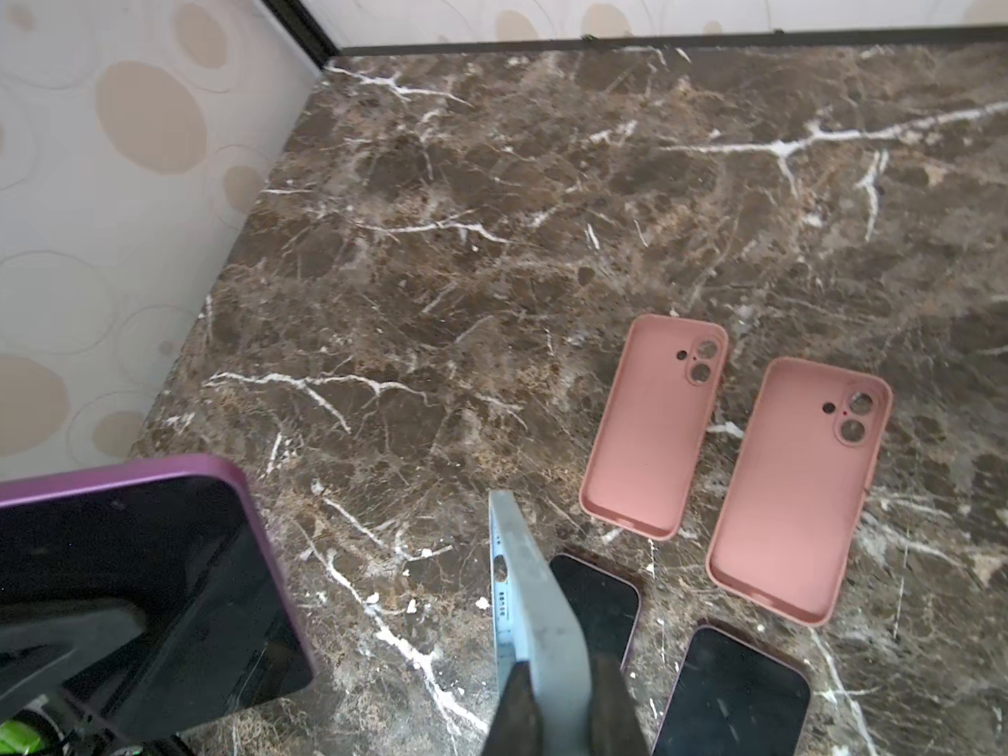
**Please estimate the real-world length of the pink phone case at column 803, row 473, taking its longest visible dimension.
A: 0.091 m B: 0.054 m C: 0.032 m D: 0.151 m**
D

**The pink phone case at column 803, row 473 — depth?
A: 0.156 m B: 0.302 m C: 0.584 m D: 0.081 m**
B

